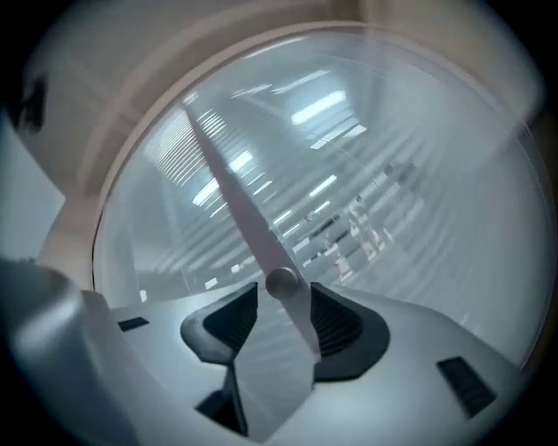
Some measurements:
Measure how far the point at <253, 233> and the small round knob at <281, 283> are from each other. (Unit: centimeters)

6.2 cm

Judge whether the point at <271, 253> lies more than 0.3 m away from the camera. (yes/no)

no

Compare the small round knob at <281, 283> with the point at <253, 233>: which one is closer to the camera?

the small round knob at <281, 283>

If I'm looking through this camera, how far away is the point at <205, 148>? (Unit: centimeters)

21.6 cm

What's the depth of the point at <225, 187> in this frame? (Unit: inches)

6.9 in

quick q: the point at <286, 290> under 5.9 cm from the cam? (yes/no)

no

